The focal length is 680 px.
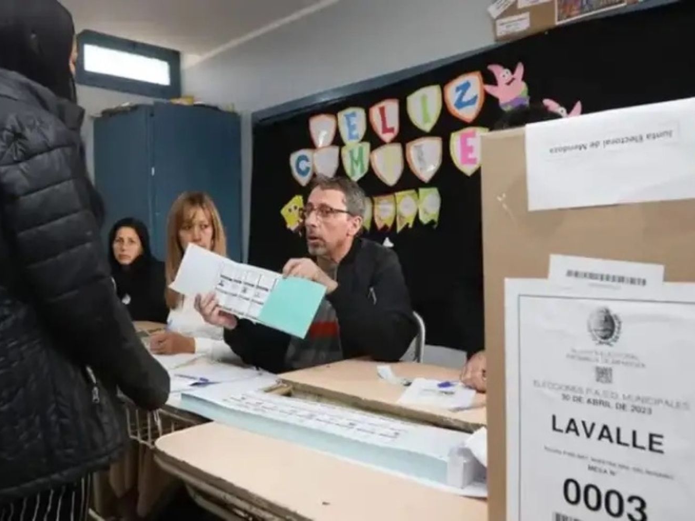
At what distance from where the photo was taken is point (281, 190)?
3.76m

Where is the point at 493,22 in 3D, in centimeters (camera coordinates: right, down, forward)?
(59, -96, 272)

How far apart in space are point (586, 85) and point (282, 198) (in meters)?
1.83

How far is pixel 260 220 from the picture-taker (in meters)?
3.89

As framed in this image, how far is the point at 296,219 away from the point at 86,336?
8.74 feet

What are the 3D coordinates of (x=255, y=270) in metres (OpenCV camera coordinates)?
(-0.24, 0.03, 1.76)

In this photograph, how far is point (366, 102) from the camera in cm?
322

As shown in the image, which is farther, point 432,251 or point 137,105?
point 137,105

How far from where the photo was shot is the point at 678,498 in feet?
1.81

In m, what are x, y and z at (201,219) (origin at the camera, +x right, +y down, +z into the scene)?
(-0.56, -0.16, 2.58)

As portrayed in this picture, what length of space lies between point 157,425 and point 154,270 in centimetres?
189

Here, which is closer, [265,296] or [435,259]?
[265,296]

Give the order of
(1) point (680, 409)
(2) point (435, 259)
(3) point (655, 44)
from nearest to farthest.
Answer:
(1) point (680, 409)
(3) point (655, 44)
(2) point (435, 259)

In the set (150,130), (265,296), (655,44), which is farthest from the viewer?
(150,130)

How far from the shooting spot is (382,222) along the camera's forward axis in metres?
3.18

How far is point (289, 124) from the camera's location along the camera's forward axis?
3664mm

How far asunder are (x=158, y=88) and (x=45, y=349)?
11.9ft

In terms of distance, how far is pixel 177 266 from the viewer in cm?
258

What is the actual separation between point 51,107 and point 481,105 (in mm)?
1964

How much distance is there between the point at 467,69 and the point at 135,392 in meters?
2.11

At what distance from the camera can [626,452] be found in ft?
1.89

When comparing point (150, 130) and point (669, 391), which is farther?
point (150, 130)

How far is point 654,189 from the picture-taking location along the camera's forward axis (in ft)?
1.82
